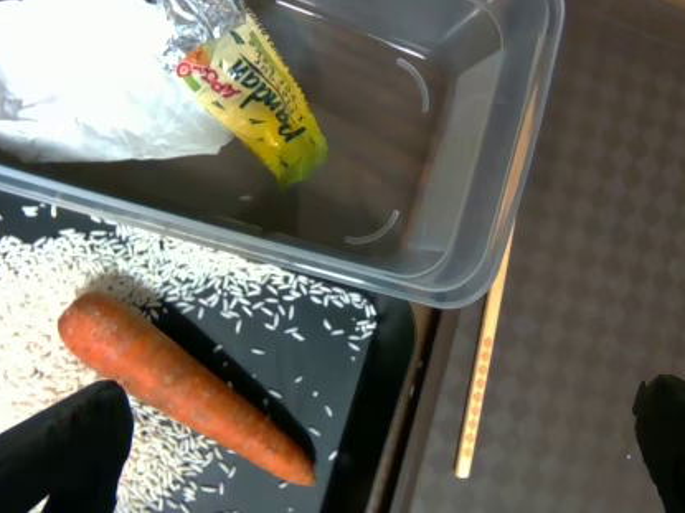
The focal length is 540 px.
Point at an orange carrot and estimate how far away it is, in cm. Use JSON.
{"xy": [122, 347], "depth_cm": 22.0}
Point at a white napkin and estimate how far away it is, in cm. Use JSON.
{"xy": [42, 60], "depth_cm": 23.1}
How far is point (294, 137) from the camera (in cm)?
23.8
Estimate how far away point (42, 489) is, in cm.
7.2
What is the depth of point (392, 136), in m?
0.282
